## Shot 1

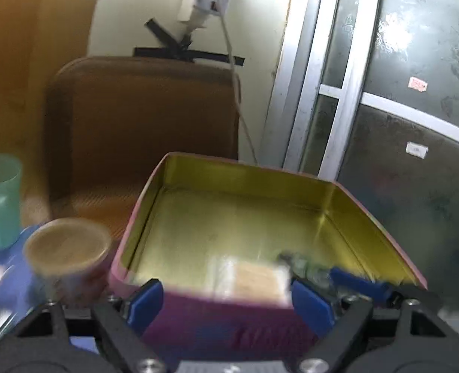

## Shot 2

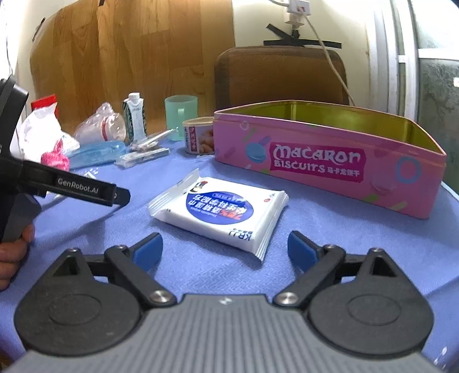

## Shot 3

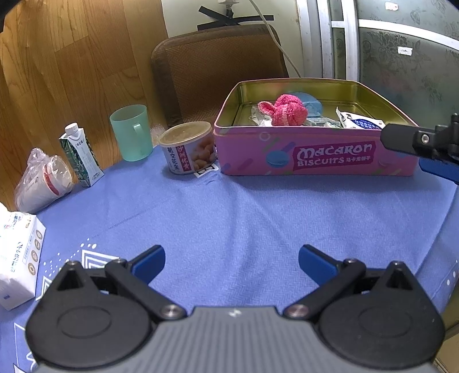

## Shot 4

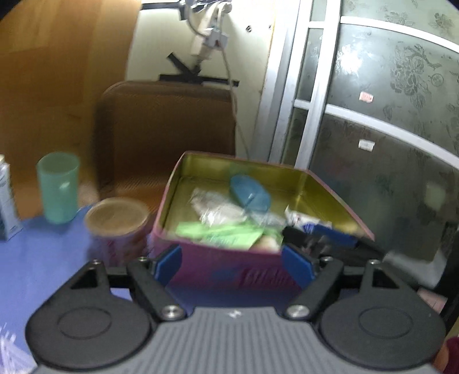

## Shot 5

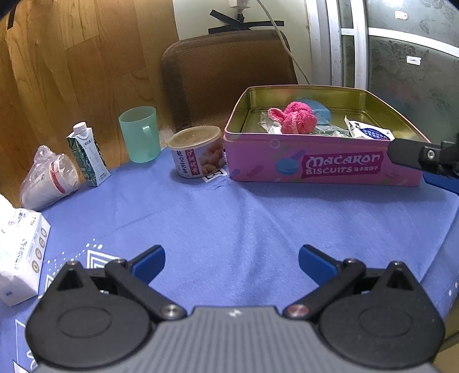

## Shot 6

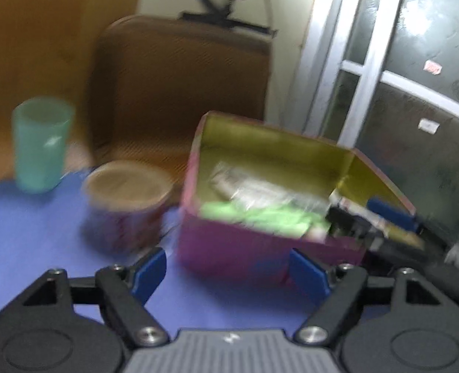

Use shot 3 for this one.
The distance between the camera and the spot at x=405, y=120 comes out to 237 mm.
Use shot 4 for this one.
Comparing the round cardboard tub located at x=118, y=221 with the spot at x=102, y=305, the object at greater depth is the round cardboard tub located at x=118, y=221.
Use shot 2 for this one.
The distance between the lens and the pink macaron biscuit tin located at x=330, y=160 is 191 mm.
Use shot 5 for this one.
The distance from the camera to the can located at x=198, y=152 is 286 mm.
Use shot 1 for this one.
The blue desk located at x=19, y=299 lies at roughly 190 mm from the camera.
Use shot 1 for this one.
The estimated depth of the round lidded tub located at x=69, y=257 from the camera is 197 mm.
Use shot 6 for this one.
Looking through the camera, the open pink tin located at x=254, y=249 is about 213 mm away.
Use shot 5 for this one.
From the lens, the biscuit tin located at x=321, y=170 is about 244 mm away.
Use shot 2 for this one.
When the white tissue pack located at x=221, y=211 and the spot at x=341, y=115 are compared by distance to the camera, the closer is the white tissue pack located at x=221, y=211.
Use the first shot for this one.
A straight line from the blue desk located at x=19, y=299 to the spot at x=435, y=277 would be 591 mm long.
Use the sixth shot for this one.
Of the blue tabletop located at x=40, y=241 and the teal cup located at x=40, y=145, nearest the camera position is the blue tabletop.
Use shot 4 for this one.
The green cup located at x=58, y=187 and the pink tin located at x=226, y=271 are 267 mm apart.
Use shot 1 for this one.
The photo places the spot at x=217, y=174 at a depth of 450 mm.
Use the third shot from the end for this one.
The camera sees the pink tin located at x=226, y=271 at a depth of 209 mm.
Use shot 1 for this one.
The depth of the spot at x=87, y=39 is 323 mm.
